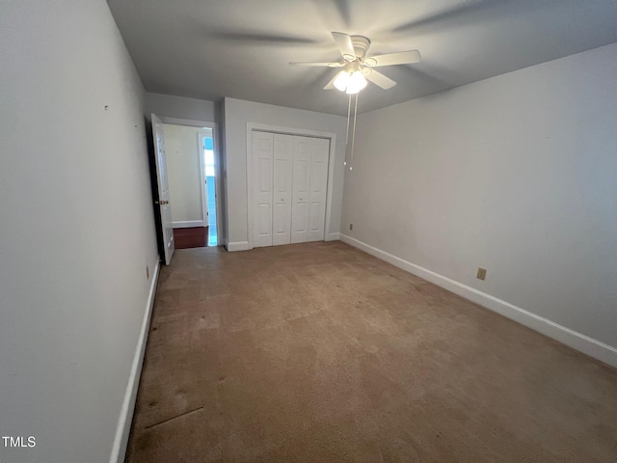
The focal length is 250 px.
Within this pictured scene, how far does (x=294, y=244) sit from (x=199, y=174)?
2894mm

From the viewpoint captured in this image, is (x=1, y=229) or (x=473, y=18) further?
(x=473, y=18)

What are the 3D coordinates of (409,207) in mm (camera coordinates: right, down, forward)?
(1437, -337, 3525)

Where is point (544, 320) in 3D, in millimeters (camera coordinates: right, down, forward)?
(2180, 825, 2285)

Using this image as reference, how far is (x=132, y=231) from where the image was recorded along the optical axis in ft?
6.34

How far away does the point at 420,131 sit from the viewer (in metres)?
3.28

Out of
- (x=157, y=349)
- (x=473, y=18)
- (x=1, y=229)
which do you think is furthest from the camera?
(x=157, y=349)

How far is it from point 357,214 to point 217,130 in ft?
9.08

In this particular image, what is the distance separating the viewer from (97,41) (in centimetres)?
137

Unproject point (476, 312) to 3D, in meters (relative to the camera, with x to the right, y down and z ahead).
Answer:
(1.77, 0.85, 2.60)

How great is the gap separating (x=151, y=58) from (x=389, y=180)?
3224 millimetres

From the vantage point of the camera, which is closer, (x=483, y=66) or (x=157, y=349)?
(x=157, y=349)

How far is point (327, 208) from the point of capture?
4867 mm

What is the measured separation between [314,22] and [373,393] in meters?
2.52

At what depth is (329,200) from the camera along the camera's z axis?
4828 mm

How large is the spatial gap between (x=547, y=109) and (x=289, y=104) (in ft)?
10.0

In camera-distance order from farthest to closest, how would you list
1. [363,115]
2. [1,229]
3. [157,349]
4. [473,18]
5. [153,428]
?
[363,115]
[157,349]
[473,18]
[153,428]
[1,229]

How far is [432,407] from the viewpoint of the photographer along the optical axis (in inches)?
59.7

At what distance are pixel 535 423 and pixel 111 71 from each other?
11.2ft

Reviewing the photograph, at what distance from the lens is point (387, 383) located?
1676 mm

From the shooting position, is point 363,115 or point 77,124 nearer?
point 77,124

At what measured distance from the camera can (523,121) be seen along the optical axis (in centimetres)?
232

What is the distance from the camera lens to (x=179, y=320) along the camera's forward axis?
224cm
